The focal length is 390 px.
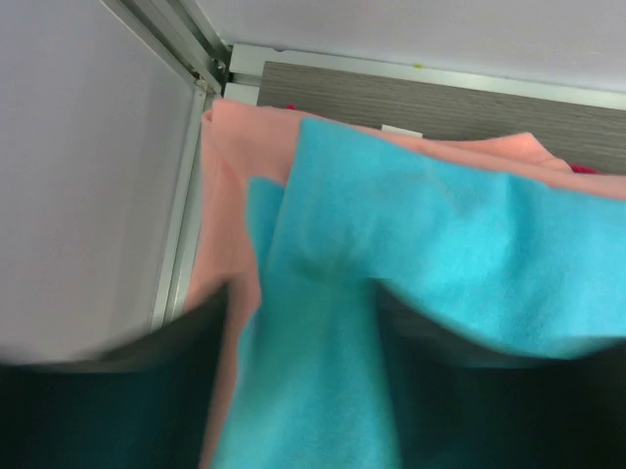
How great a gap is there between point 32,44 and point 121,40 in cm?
5.9

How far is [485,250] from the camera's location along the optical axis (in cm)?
16.3

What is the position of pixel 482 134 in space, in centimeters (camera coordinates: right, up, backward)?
(10.9, 6.6, -24.6)

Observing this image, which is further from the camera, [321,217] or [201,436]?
[321,217]

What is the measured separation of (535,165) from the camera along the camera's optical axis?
0.200 meters

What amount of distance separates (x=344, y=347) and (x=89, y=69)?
7.17 inches

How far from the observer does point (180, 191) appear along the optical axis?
283mm

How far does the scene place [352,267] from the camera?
156mm

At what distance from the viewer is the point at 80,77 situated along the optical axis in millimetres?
185

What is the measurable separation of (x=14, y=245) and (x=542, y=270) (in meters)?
0.229

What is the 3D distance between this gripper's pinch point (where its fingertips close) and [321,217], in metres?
0.029

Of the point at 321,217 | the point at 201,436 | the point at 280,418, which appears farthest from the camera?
the point at 321,217

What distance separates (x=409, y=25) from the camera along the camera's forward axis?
216mm

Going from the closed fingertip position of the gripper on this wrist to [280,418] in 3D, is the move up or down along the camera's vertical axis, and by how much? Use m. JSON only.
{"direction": "down", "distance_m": 0.048}

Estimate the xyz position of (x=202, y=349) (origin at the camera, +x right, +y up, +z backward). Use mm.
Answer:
(-25, -26, -87)

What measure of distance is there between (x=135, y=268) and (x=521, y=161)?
245 mm

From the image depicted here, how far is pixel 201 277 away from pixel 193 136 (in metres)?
0.132

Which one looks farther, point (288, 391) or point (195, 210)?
point (195, 210)

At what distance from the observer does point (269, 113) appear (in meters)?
0.203

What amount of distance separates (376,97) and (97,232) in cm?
19.2

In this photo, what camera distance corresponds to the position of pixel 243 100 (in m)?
0.268

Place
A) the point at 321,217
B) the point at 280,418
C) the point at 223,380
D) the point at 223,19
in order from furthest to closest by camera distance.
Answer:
the point at 223,19 → the point at 321,217 → the point at 280,418 → the point at 223,380

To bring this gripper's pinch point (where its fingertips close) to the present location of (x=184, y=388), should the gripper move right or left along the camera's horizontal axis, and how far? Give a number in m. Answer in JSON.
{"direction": "left", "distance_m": 0.022}

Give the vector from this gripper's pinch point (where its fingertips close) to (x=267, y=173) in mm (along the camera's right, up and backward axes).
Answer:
(-20, 50, -45)

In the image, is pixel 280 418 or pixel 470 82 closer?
pixel 280 418

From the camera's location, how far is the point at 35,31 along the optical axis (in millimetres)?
159

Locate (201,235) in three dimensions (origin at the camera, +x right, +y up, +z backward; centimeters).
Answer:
(-6.1, 0.0, -20.9)
